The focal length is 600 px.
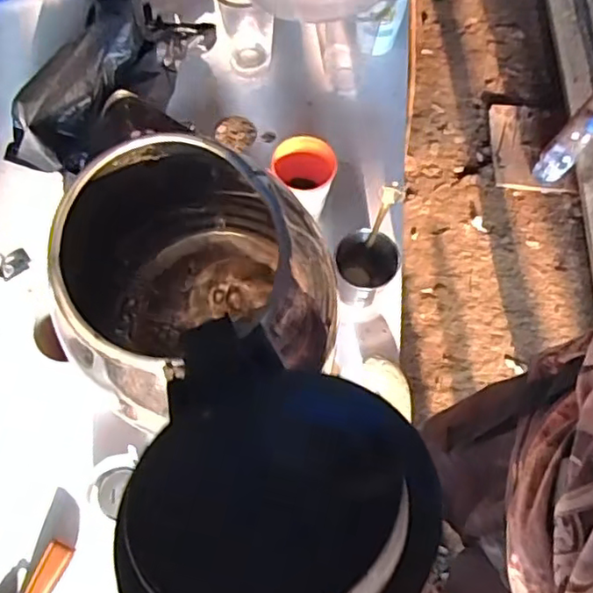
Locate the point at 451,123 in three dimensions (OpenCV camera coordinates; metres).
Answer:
(0.418, -0.467, 1.698)

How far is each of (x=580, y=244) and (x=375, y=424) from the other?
155.4 centimetres

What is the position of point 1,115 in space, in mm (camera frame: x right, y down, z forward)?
(-413, -252, 833)

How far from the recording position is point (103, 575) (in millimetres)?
603

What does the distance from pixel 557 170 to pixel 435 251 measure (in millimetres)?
358

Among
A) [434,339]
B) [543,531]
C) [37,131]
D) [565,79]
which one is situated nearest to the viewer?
[543,531]

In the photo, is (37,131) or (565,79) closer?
(37,131)

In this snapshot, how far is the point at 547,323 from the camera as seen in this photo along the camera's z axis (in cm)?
148.6

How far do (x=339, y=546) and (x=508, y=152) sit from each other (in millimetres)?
1661

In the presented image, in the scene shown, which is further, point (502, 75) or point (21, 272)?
point (502, 75)

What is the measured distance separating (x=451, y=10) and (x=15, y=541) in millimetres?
1841

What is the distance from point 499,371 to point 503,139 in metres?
0.648

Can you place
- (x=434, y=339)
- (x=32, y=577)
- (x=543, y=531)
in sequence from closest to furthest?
(x=543, y=531)
(x=32, y=577)
(x=434, y=339)

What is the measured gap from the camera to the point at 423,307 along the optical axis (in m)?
1.475

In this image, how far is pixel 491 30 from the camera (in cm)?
183.2

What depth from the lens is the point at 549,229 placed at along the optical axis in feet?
5.186

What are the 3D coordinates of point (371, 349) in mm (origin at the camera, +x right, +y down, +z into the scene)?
(89, 65, 723)

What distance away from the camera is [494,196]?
62.99 inches

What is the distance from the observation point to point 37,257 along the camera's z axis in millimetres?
757

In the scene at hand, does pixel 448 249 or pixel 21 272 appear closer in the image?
pixel 21 272

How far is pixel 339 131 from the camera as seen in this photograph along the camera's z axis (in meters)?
0.895

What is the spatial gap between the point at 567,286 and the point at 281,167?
3.482ft

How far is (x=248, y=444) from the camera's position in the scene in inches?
7.28
